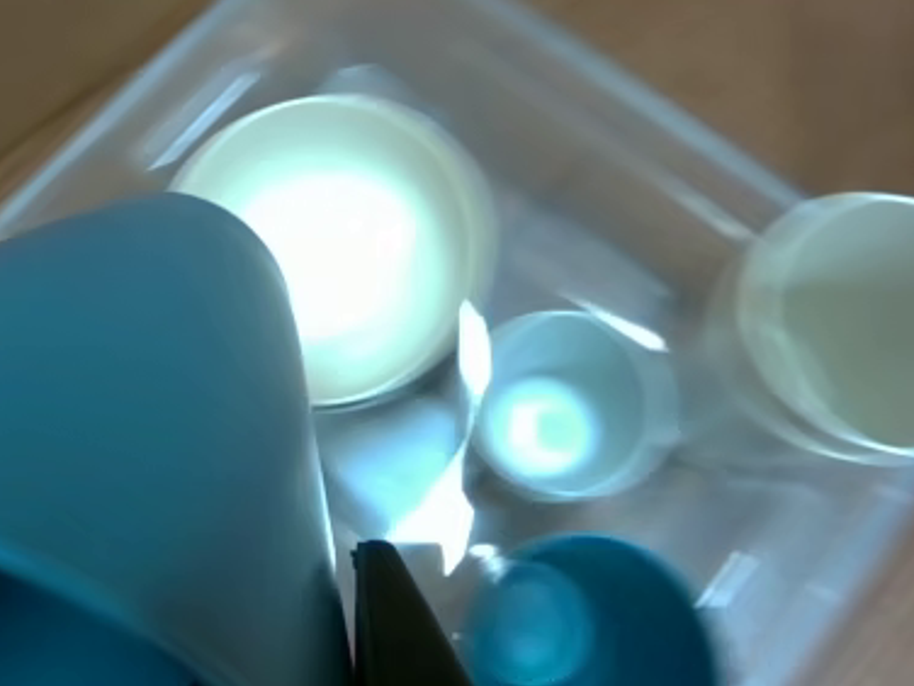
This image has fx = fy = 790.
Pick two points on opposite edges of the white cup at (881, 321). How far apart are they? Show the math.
True size ~ 9.2 cm
Opposite edges: (872, 460), (890, 196)
Size in the image = sqrt((890 - 872)**2 + (460 - 196)**2) = 265 px
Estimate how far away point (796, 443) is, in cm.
29.1
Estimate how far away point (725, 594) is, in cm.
43.2
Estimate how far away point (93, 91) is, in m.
0.557
